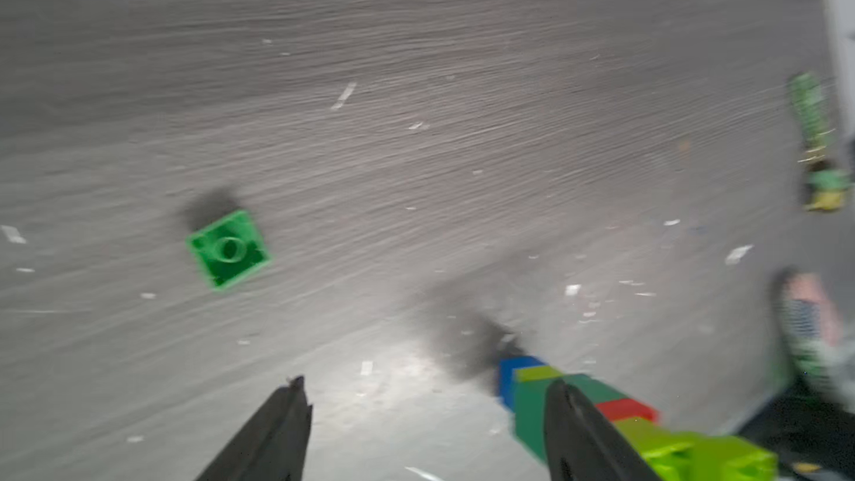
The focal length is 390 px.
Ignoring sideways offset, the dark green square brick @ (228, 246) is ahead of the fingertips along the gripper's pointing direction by 12.2cm.
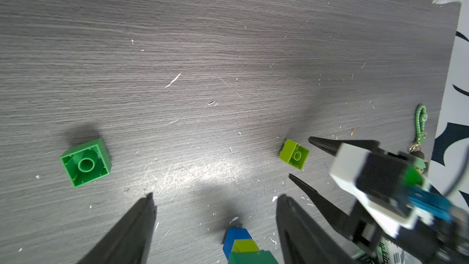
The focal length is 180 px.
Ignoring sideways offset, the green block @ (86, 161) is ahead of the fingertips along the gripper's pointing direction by 7.4cm.
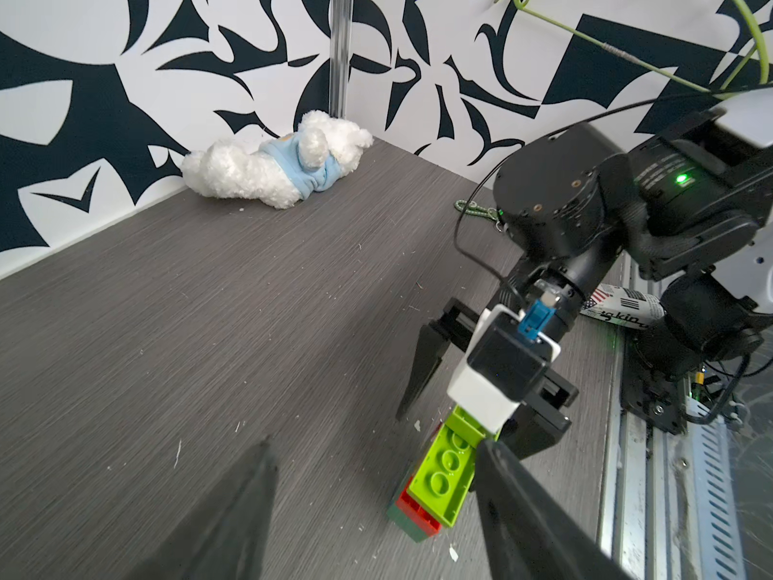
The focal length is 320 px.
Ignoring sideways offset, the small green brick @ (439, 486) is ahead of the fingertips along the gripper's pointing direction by 6.8cm.
